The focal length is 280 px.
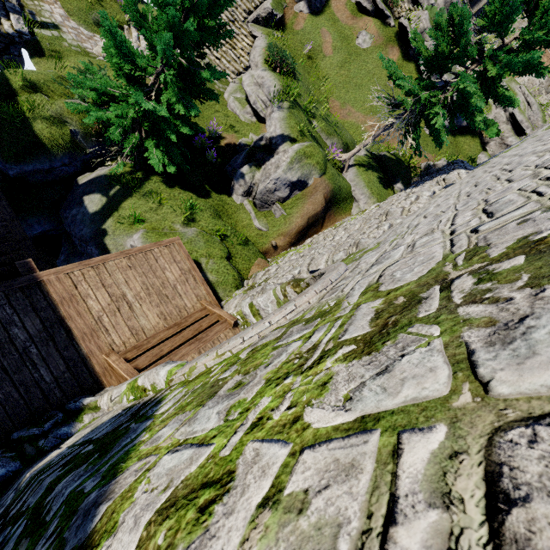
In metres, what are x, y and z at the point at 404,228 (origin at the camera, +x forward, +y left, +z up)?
(5.18, -2.44, 0.88)

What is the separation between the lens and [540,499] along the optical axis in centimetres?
40

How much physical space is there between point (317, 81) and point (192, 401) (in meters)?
20.5

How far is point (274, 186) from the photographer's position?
10336mm

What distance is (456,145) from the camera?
20.1 meters

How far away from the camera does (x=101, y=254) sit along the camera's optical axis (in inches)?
344

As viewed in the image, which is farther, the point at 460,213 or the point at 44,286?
the point at 44,286

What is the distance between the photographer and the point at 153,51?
842cm

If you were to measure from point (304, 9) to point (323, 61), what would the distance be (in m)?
3.60

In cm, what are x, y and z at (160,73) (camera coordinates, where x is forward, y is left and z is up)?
(830, 346, 608)

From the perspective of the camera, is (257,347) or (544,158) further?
(544,158)

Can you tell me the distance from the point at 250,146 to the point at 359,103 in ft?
34.6

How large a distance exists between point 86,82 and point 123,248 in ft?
16.6

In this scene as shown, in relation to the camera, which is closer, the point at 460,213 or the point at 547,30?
the point at 460,213

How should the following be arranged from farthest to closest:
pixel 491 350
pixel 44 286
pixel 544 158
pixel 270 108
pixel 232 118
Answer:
pixel 232 118 → pixel 270 108 → pixel 44 286 → pixel 544 158 → pixel 491 350

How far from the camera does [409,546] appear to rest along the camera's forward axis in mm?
434

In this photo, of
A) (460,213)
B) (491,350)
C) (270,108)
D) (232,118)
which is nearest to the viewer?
(491,350)

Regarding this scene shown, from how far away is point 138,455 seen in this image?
5.09 ft

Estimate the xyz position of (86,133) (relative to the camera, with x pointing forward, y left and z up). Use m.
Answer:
(9.71, 6.66, 4.99)

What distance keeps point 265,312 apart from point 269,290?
0.51 metres

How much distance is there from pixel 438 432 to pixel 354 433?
0.72ft

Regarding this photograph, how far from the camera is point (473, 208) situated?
298 centimetres

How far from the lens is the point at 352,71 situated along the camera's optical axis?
60.0 ft
